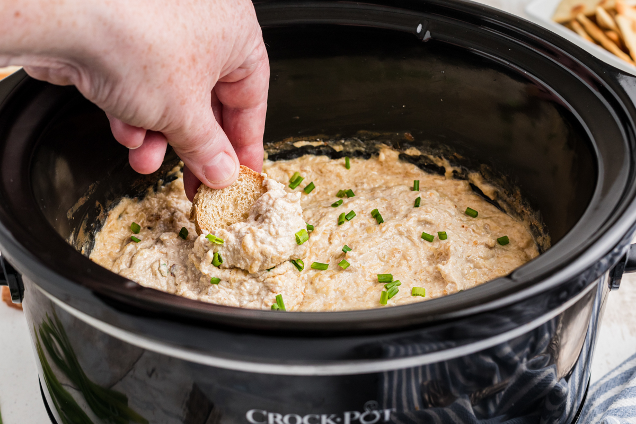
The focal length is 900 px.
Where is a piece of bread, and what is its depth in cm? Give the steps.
Location: (226, 201)
Opposite edges: (194, 222), (264, 178)
Apparent size = √((264 - 194)² + (222 - 178)²) = 83 px
Physical size ≈ 4.0 cm
Depth = focal length × physical size / apparent size = 900 × 4.0 / 83 = 43.4 cm
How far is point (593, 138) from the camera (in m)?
0.38
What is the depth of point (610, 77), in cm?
39.7
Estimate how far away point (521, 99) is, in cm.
43.9
